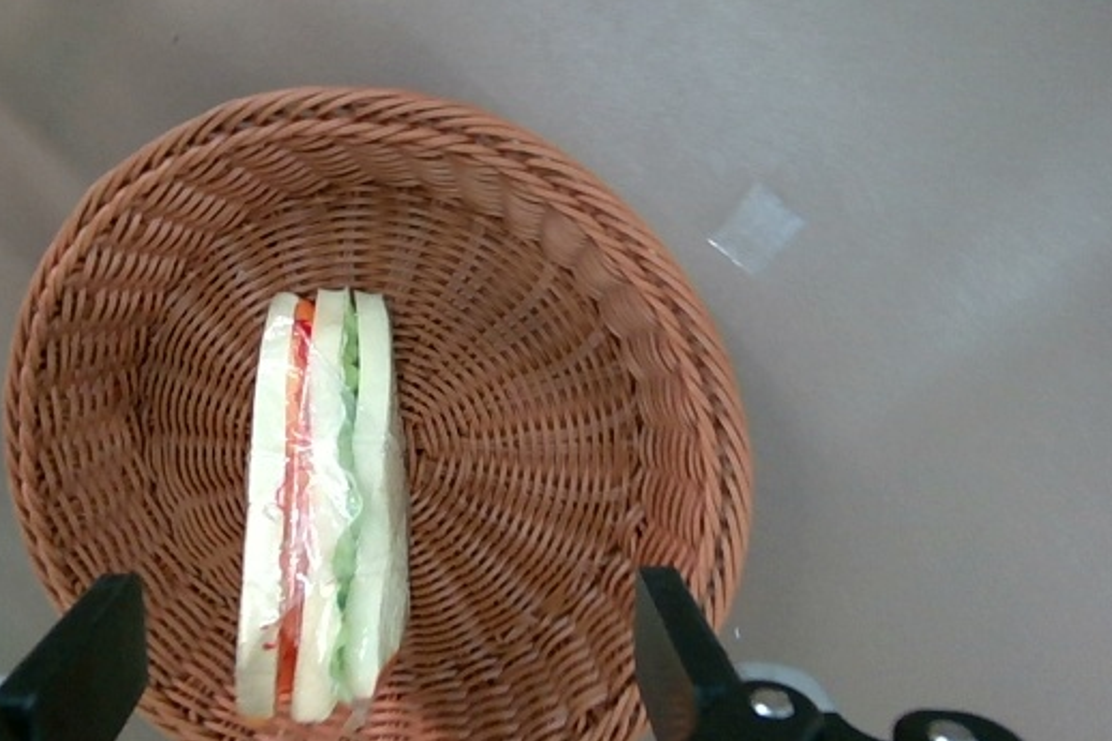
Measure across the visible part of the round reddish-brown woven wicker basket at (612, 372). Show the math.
True span ≈ 29.0 cm
Opposite edges: (5, 433), (745, 433)
Span in the image = 745 − 5 = 740 px
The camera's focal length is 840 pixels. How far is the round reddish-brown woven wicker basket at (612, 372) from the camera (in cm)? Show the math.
Distance from the camera = focal length × true span / span in the image = 840 × 29.0 / 740 = 32.9 cm
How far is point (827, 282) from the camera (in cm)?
33.1
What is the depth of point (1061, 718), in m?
0.348
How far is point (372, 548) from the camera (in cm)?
28.1
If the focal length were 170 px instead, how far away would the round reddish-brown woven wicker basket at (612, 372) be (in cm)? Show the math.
Distance from the camera = focal length × true span / span in the image = 170 × 29.0 / 740 = 6.7 cm
